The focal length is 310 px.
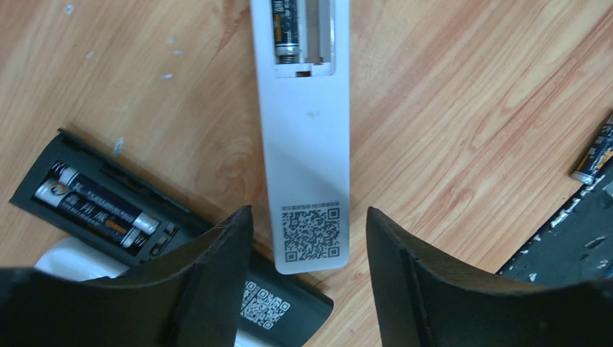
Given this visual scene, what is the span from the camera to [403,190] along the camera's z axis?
0.535 ft

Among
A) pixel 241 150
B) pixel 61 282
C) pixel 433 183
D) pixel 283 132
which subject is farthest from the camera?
pixel 433 183

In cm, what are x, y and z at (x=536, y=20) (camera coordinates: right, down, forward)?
(10.5, -7.3, 14.5)

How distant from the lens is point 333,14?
0.113 meters

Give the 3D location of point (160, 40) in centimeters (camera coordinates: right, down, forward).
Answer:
(-6.1, -5.5, 12.5)

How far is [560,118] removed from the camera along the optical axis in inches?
6.42

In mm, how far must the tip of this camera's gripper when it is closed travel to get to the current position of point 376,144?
47

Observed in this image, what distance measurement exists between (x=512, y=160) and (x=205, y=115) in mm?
159

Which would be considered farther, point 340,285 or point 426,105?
point 340,285

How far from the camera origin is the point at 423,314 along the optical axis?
74 millimetres

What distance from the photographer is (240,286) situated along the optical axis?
0.404 feet

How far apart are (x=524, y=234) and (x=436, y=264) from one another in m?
0.138

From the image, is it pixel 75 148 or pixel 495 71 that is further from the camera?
pixel 495 71

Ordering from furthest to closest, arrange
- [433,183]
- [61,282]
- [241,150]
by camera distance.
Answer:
[433,183] > [241,150] > [61,282]

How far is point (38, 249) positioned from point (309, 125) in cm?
14.0

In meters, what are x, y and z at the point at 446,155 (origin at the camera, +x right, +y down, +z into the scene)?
(0.069, -0.011, 0.160)

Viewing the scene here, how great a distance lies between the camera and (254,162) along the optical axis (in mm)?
147

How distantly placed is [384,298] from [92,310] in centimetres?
9.1

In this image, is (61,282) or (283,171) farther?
(283,171)

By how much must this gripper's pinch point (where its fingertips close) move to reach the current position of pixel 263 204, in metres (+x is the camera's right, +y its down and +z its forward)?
(-0.023, -0.003, 0.005)

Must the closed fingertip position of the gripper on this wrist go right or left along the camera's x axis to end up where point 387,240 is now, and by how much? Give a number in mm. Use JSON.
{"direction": "right", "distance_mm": 27}

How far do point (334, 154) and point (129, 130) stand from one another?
8.9 cm

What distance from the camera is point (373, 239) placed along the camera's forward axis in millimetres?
130

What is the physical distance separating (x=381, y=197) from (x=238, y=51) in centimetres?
9.7

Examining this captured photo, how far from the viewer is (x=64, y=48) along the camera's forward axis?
0.121m

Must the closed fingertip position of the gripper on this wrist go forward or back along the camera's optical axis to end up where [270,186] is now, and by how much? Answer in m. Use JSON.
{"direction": "back", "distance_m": 0.020}

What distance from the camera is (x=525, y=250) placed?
0.188m
